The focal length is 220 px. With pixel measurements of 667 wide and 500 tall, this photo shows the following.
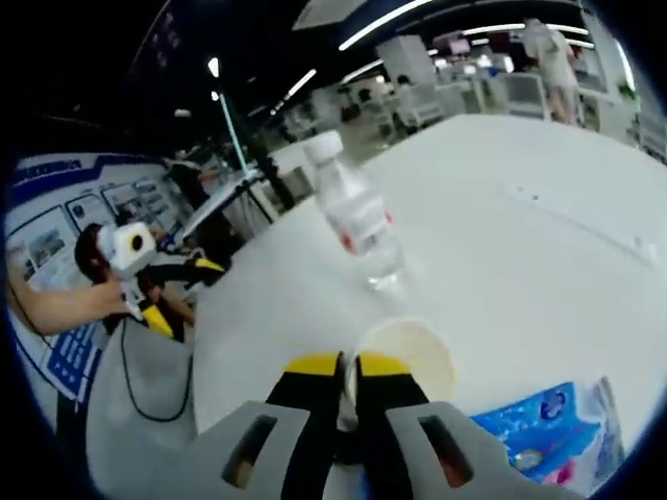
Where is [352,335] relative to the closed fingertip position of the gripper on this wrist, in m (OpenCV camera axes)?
(-0.002, 0.032, 0.096)

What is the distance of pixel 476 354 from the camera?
150 mm

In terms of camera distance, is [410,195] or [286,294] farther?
[410,195]

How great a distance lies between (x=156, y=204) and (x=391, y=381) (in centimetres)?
418.0

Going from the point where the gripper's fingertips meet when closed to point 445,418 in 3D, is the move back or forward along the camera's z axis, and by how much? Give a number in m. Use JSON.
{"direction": "back", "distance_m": 0.081}

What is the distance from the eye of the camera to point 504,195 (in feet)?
0.892

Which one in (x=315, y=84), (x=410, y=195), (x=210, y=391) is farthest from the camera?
(x=315, y=84)

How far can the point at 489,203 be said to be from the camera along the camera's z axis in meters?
0.275

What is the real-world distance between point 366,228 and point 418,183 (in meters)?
0.273

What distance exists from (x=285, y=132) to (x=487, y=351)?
5129 mm

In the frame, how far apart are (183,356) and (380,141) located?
4293 millimetres

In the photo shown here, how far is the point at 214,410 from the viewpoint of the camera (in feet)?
0.664

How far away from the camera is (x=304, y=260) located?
37.3cm

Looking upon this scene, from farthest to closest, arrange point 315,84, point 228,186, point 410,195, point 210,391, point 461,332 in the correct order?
point 315,84
point 228,186
point 410,195
point 210,391
point 461,332

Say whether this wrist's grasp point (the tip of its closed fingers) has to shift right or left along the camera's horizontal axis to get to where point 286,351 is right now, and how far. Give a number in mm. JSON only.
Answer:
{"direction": "left", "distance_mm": 81}

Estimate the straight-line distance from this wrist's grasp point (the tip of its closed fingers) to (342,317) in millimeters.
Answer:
124

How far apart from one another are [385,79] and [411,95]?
2220 mm

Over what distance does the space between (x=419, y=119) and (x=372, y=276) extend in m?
3.033

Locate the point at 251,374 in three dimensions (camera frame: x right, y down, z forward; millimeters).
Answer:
(-117, 153, 233)

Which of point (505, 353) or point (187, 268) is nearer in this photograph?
point (505, 353)

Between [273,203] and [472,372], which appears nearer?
[472,372]

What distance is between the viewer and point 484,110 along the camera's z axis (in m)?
2.275

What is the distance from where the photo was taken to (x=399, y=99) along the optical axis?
2438 mm

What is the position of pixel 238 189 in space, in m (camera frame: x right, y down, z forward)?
(-0.276, -0.170, 0.514)

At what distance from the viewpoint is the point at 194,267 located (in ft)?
0.868

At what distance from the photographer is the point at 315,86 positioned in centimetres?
383.2

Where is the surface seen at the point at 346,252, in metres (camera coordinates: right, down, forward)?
(0.004, -0.002, 0.340)
